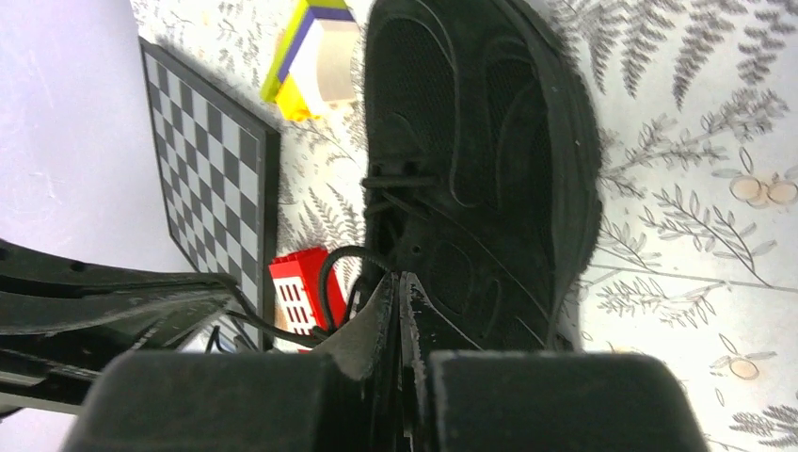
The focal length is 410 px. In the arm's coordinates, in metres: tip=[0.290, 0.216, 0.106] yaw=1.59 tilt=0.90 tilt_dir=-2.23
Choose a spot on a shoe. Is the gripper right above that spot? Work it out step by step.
Shoe: pixel (483, 204)
Spot straight below the gripper: (455, 254)
Error right in the picture ≈ 0.004 m
Error up in the picture ≈ 0.021 m
Picture right, in the arm's axes = (cos(yaw), sin(yaw)) = (cos(1.59), sin(1.59)) = (-0.019, 1.000)
Picture up, in the arm's axes = (-sin(yaw), cos(yaw)) = (-1.000, -0.019)
Move = error right × picture right + error up × picture up = 0.004 × (-0.019, 1.000) + 0.021 × (-1.000, -0.019) = (-0.021, 0.004) m
Goal = tip + move = (0.290, 0.216) + (-0.021, 0.004) = (0.269, 0.220) m
Distance to move = √((-0.021)² + 0.004²) = 0.021 m
Lined up (within 0.02 m)? 0.021 ≥ 0.02, so no
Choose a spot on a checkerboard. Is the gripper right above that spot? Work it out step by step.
Checkerboard: pixel (217, 146)
Spot straight below the gripper: (455, 254)
Error right in the picture ≈ -0.352 m
Error up in the picture ≈ 0.004 m
Picture right, in the arm's axes = (cos(yaw), sin(yaw)) = (cos(1.59), sin(1.59)) = (-0.019, 1.000)
Picture up, in the arm's axes = (-sin(yaw), cos(yaw)) = (-1.000, -0.019)
Move = error right × picture right + error up × picture up = -0.352 × (-0.019, 1.000) + 0.004 × (-1.000, -0.019) = (0.003, -0.352) m
Goal = tip + move = (0.290, 0.216) + (0.003, -0.352) = (0.293, -0.136) m
Distance to move = √(0.003² + (-0.352)²) = 0.352 m
Lined up (within 0.02 m)? 0.352 ≥ 0.02, so no
